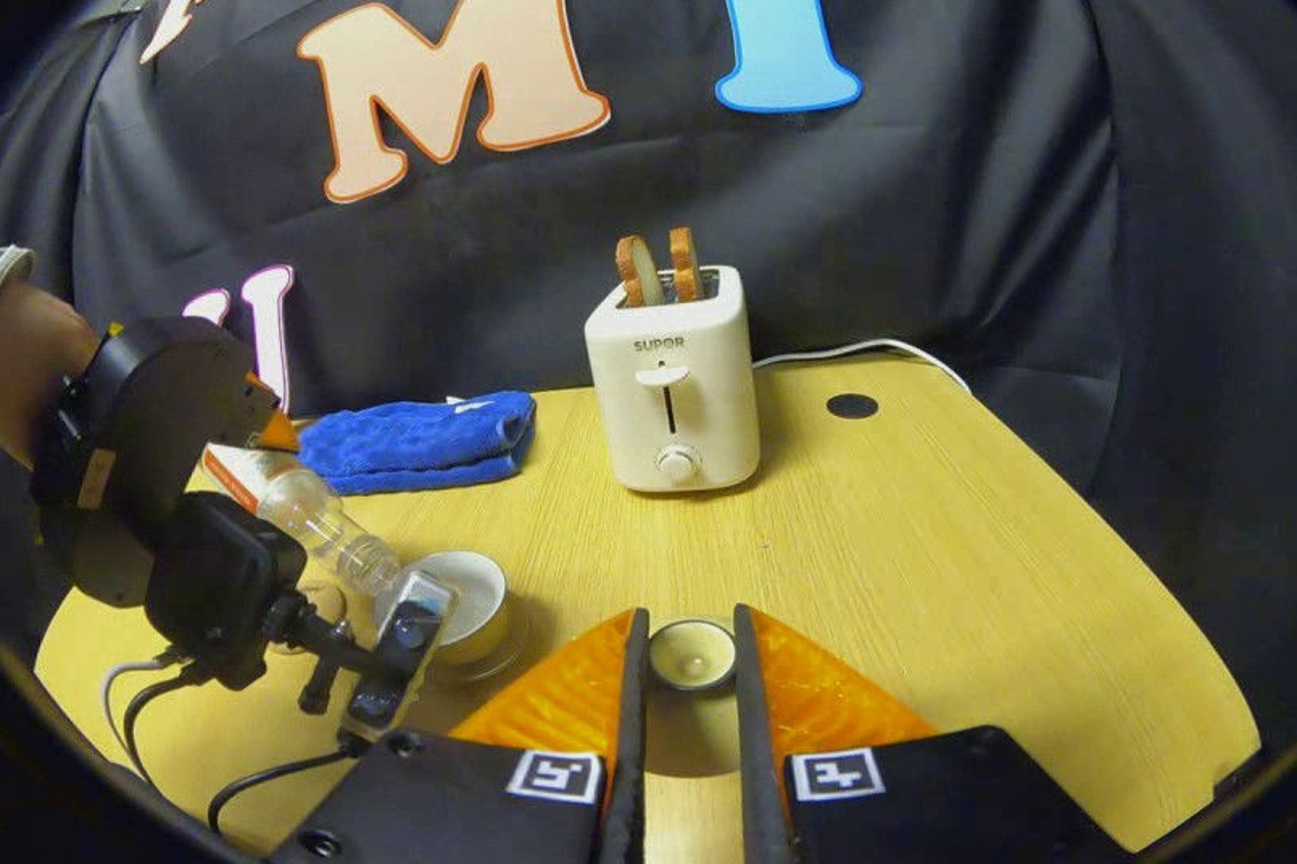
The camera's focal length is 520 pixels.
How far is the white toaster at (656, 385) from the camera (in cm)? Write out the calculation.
Physical span ≈ 12.1 cm
Edge pixels: (598, 395), (752, 370)
Apparent span = sqrt((752 - 598)^2 + (395 - 370)^2) = 156 px
Distance = focal length * physical span / apparent span = 520 * 12.1 / 156 = 40.3 cm
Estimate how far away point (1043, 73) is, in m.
0.406
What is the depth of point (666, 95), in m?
0.500
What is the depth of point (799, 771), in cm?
6.2
